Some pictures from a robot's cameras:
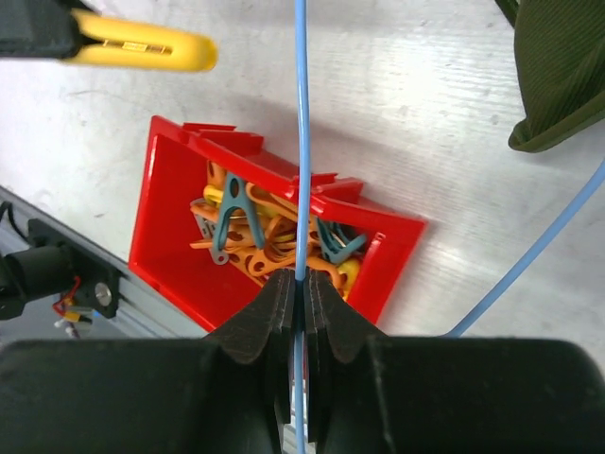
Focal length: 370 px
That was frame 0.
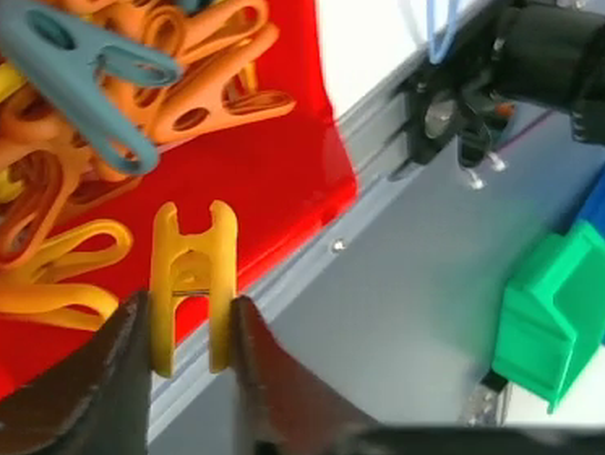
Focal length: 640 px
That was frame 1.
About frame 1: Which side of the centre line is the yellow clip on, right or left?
left
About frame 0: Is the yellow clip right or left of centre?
left
